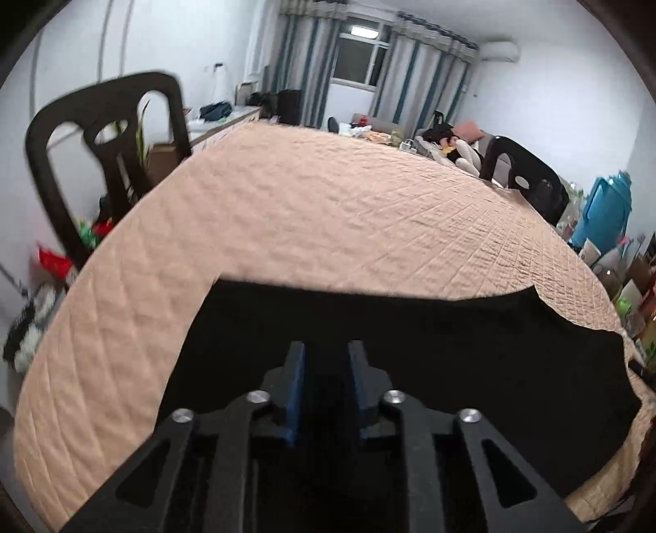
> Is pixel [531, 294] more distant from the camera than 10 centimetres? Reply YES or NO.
YES.
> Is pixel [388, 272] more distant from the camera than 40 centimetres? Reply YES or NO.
NO.
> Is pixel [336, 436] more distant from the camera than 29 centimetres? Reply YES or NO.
NO.
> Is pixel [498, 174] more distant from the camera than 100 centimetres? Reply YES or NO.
YES.
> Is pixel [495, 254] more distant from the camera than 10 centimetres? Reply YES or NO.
YES.
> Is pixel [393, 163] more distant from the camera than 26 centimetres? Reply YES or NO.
YES.
